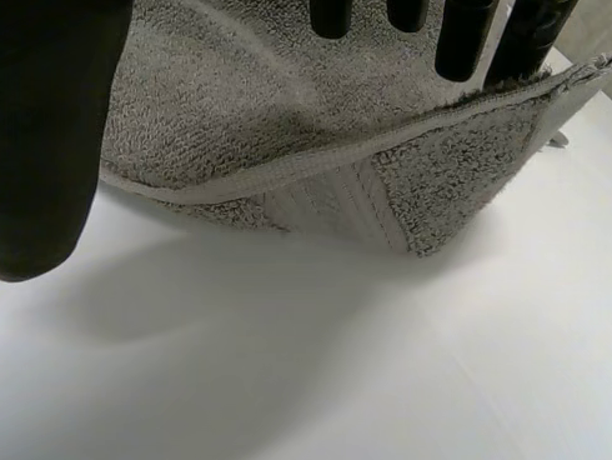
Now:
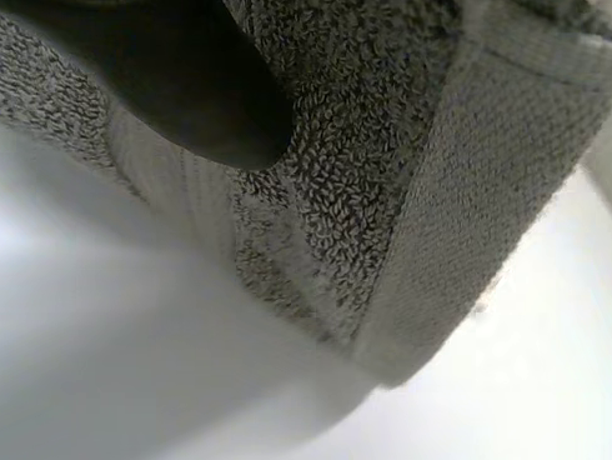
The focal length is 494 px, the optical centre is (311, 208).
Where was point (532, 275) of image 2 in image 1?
out of view
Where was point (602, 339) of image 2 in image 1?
out of view
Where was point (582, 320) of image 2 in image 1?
out of view
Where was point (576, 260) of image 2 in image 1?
out of view
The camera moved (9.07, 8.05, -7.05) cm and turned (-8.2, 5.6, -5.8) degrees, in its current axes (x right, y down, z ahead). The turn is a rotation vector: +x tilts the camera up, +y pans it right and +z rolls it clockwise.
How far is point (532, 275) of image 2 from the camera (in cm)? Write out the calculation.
Same point in image 1: out of view, so can't triangulate
Estimated depth ≈ 41.2 cm
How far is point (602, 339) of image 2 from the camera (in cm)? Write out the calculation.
Same point in image 1: out of view, so can't triangulate
Estimated depth ≈ 43.5 cm
